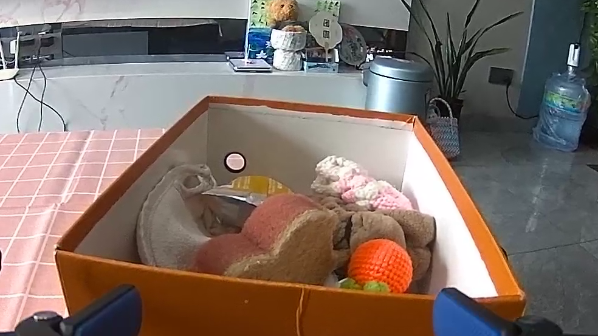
Prompt: When the grey bin at pixel (x=399, y=86) is dragged toward the photo's centre, which side of it trails, right or left?
Response: right

Prompt: Putting the orange crocheted ball at pixel (x=379, y=259) and the brown plush toy at pixel (x=281, y=10) in a lunchbox without changing their sideways order in the image, on which side does the orange crocheted ball at pixel (x=379, y=259) end up: left or right?
Response: right

Prompt: If a vertical line is drawn on the image halfway between the brown plush toy at pixel (x=281, y=10) and the orange crocheted ball at pixel (x=379, y=259), is the orange crocheted ball at pixel (x=379, y=259) to its right or left?
Response: right

Prompt: In a left-to-right mirrored copy of this picture, which half holds the grey bin at pixel (x=399, y=86): left or right?
Response: left

